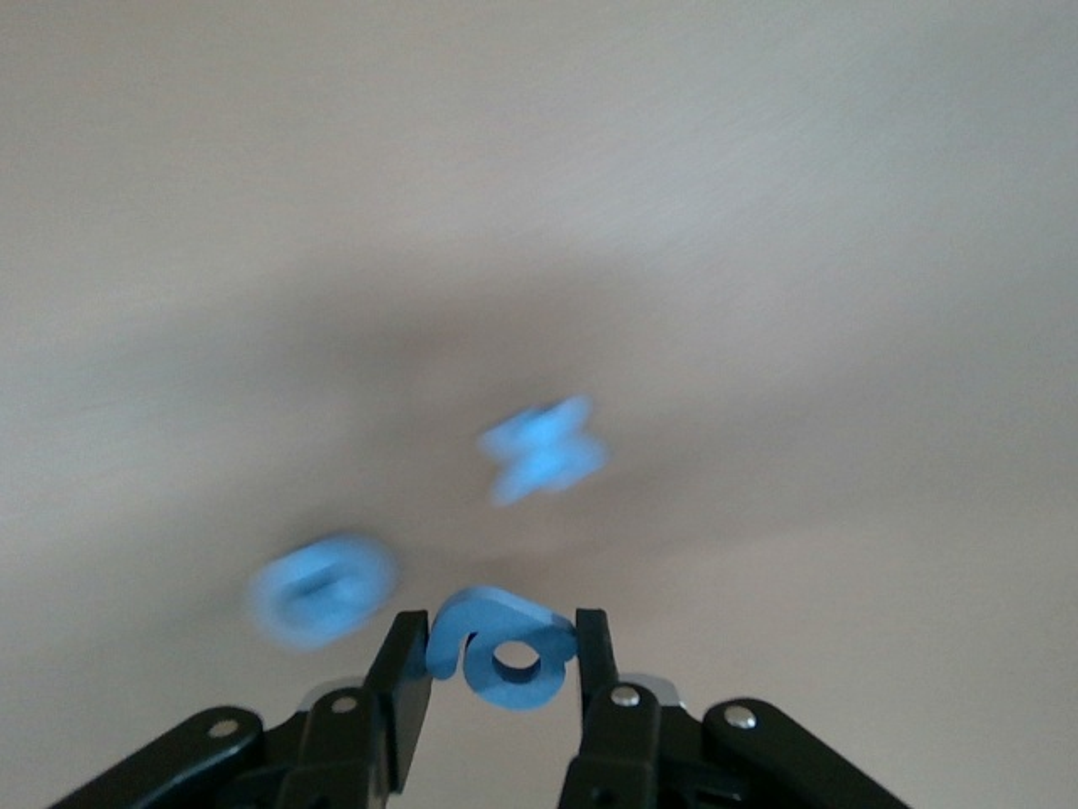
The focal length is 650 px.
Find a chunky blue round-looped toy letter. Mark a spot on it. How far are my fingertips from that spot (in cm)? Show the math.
Where the fingertips would meet: at (499, 644), depth: about 16.4 cm
Chunky blue round-looped toy letter: at (480, 616), depth: about 14.7 cm
Ahead = object depth - fingertip depth = 14.7 - 16.4 = -1.7 cm
Right of the fingertips: about -0.3 cm
Down from the fingertips: about -1.3 cm
Distance = sqrt(ahead^2 + right^2 + down^2) = sqrt((-1.7)^2 + (-0.3)^2 + (-1.3)^2) = 2.2 cm
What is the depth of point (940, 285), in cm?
19.6
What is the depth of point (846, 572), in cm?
21.5
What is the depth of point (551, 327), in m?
0.200
